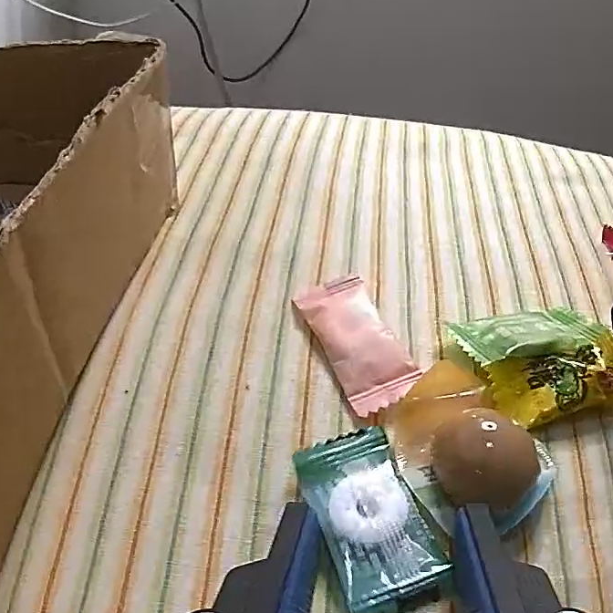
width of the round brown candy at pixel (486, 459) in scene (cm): 3
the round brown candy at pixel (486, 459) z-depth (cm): 13
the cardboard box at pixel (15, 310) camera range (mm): 98
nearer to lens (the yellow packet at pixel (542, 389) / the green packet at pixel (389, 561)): green packet
